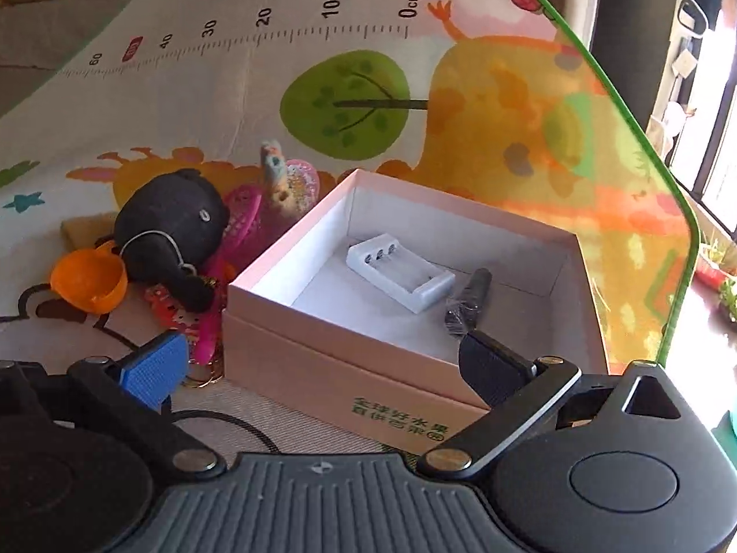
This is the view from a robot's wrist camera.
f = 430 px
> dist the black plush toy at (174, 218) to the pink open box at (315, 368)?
0.132 m.
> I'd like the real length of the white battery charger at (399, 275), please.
0.081 m.
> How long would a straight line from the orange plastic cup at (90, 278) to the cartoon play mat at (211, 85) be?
0.391 m.
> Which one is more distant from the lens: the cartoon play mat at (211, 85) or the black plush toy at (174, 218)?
The cartoon play mat.
